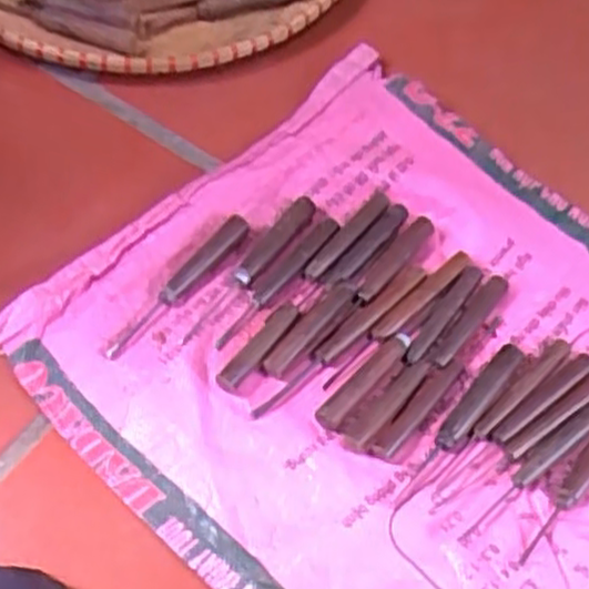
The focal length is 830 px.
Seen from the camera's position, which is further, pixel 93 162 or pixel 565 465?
pixel 93 162

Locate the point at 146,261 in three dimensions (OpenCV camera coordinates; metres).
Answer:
(-0.131, -0.028, 0.744)

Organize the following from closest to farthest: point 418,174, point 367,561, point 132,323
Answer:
point 367,561, point 132,323, point 418,174

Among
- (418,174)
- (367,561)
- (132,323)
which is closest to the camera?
(367,561)

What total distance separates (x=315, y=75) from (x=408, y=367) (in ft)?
1.092

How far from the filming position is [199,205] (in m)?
0.772

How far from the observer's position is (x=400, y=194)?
79.6 centimetres

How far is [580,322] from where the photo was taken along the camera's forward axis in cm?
75.1

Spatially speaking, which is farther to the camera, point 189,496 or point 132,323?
point 132,323

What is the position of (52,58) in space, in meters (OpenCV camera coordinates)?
(-0.235, -0.226, 0.836)

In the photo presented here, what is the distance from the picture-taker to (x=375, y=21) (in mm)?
893

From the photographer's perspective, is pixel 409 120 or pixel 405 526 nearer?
pixel 405 526

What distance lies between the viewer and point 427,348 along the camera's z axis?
2.384ft

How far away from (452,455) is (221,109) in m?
0.420

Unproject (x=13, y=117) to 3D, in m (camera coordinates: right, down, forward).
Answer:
(-0.260, -0.162, 0.791)

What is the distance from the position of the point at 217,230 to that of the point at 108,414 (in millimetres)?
199

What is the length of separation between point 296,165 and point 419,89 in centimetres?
15.5

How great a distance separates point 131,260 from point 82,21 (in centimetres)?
26.8

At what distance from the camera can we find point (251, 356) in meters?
0.703

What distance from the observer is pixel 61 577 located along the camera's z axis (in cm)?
60.2

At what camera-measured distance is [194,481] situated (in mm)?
647

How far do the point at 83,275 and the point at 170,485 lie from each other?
0.203 m

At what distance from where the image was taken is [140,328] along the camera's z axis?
0.715 m
